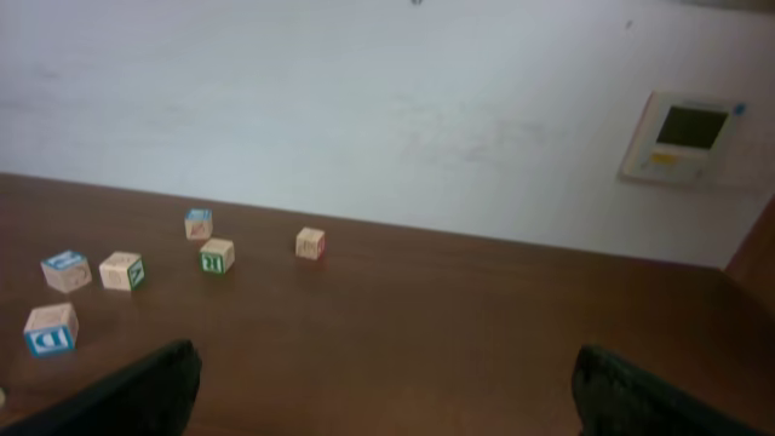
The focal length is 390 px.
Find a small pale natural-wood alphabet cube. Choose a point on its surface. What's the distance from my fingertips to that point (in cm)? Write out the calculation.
Where the fingertips would meet: at (383, 361), depth ≈ 9.5 cm
Small pale natural-wood alphabet cube: at (65, 267), depth ≈ 41.6 cm
Forward = object depth − fingertip depth = 41.6 − 9.5 = 32.1 cm
Right of the fingertips ≈ -34.0 cm
Down from the fingertips ≈ 1.9 cm
Distance = √(forward² + right² + down²) = √(32.1² + (-34.0)² + 1.9²) = 46.8 cm
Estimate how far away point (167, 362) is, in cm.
8.1
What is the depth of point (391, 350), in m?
0.41
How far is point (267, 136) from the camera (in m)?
0.60
